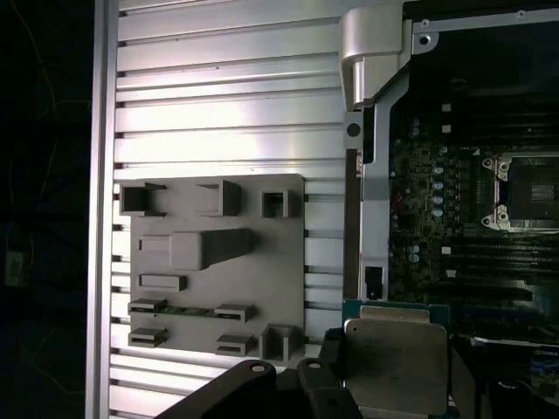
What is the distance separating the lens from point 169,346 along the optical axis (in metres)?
0.399

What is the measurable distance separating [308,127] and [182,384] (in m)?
0.325

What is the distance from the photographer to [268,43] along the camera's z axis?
386 mm

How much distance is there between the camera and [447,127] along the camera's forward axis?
0.311 m

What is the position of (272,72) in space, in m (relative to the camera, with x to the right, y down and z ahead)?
(-0.007, -0.161, 0.384)

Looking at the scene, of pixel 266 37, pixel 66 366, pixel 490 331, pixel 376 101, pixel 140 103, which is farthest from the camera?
pixel 66 366

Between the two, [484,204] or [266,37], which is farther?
[266,37]

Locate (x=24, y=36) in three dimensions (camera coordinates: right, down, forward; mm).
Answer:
(-1083, -768, 1463)

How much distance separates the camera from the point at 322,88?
369mm

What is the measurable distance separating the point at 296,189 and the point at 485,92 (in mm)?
196

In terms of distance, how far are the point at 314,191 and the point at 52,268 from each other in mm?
1437

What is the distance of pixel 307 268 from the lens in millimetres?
366

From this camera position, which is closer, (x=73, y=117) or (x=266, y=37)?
(x=266, y=37)

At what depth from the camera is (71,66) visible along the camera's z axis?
1397 mm

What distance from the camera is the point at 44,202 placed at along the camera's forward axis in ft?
4.672

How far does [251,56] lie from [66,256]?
1.342m

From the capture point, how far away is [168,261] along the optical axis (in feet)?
1.318

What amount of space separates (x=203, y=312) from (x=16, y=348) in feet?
5.070

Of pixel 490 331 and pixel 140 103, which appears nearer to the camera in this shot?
pixel 490 331

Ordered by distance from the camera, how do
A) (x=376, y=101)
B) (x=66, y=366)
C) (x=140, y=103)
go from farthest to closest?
(x=66, y=366) > (x=140, y=103) > (x=376, y=101)

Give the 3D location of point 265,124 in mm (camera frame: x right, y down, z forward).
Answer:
(-14, -102, 386)

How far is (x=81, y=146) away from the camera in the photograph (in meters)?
1.379

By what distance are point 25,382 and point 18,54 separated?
1.387 m
